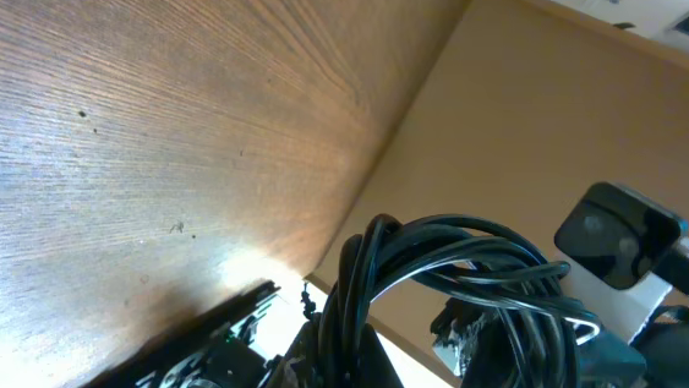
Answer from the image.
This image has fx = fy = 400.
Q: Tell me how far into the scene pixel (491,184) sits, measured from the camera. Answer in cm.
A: 88.6
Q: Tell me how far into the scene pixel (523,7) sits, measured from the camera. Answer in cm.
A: 88.2
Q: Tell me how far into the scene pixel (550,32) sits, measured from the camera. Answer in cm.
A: 86.3
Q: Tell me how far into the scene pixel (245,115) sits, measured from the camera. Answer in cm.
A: 31.3
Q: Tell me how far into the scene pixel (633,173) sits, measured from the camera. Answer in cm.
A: 80.9
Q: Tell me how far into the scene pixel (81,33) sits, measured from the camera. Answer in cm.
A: 16.6
